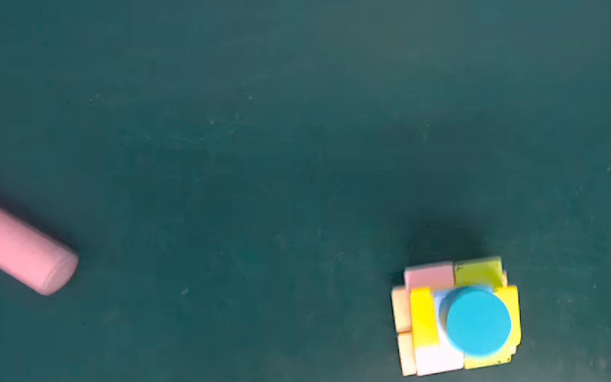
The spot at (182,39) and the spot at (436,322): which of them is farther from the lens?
the spot at (182,39)

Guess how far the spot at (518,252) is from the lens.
12.9 in

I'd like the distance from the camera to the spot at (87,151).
14.6 in

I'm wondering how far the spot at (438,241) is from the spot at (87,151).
8.4 in

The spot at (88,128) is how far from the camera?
14.6 in

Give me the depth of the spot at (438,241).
13.3 in

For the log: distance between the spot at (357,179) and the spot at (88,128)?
6.2 in

